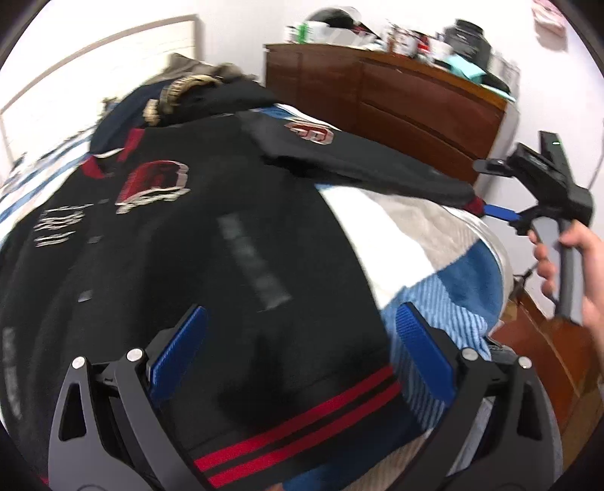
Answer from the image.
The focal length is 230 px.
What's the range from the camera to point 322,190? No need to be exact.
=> 12 in or so.
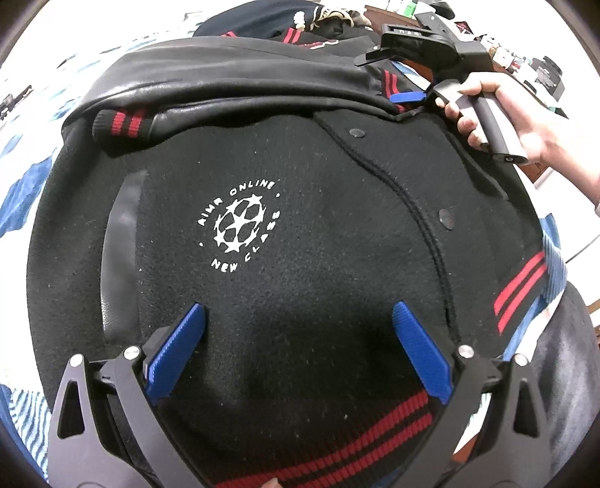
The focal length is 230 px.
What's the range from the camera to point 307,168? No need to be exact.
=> 6 in or so.
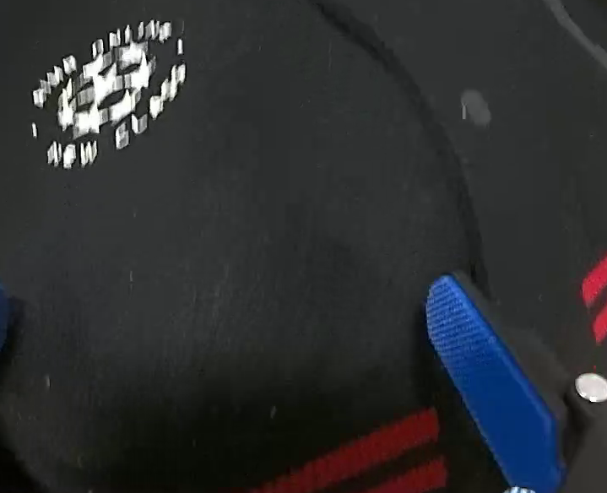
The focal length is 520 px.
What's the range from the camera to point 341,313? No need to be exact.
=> 5 in or so.
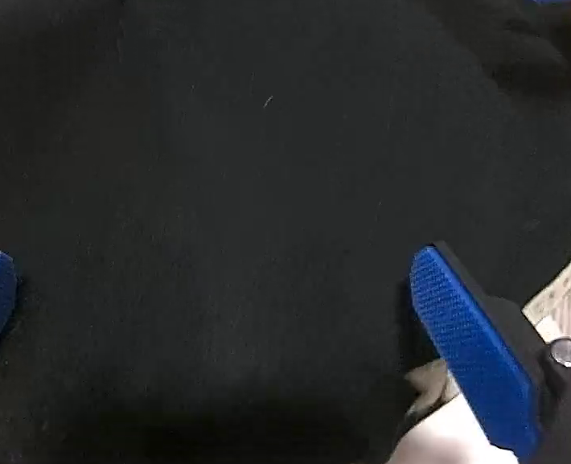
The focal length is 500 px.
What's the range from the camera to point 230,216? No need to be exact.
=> 5 in or so.
